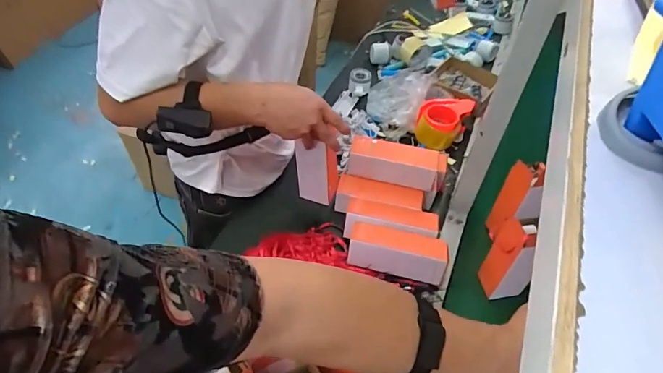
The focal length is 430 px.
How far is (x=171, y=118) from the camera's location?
1.836 ft

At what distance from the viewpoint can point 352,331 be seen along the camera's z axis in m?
0.372

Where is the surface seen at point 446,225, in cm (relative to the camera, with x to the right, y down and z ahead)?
(24.4, 8.3, 90.7)

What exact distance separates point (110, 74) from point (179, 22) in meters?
0.125

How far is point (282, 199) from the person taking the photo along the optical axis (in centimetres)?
88.2

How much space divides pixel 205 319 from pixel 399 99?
0.875 m

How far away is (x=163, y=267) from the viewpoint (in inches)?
11.45

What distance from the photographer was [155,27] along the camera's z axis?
0.539 m

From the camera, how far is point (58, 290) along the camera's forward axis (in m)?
0.221

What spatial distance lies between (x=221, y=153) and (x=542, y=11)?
1.874ft

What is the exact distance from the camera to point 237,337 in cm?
30.9

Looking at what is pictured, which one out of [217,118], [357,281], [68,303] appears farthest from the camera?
[217,118]

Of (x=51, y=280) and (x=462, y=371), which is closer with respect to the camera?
(x=51, y=280)

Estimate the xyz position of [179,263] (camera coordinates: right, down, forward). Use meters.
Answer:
(-0.109, 0.055, 0.307)

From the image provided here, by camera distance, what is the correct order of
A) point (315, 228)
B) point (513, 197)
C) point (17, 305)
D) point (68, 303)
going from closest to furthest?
point (17, 305)
point (68, 303)
point (513, 197)
point (315, 228)

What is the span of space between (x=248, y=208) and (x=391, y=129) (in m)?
0.404

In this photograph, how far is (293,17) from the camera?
817mm

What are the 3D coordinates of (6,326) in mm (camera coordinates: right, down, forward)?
(-150, 65, 198)

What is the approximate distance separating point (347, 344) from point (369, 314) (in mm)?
32

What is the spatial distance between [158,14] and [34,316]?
0.433 m

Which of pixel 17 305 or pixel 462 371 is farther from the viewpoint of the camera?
pixel 462 371

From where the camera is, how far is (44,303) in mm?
212

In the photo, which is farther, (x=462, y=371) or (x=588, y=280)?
(x=462, y=371)
